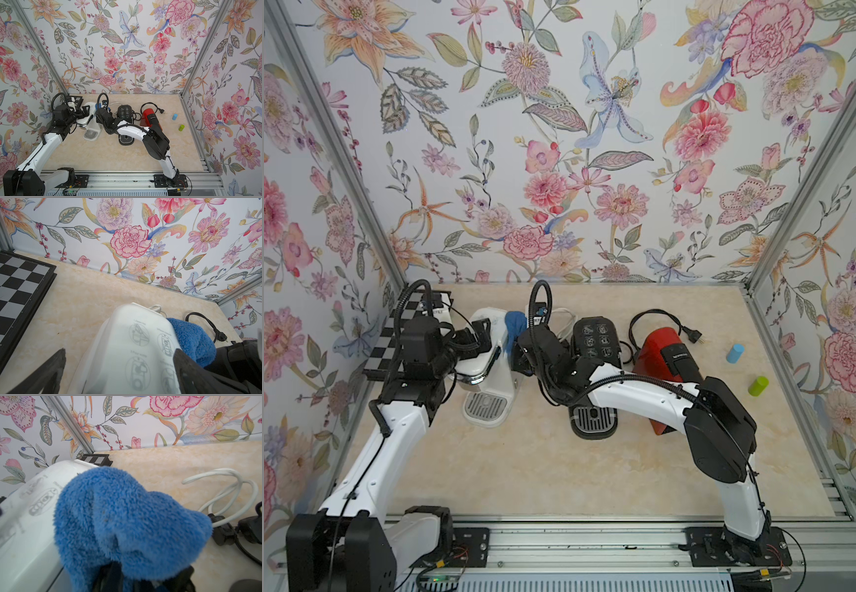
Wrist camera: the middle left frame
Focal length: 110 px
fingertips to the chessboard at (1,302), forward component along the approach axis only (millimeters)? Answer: The chessboard at (1,302): 158 millimeters.
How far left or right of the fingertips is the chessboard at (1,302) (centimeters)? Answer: Around 27.7 centimeters to the left.
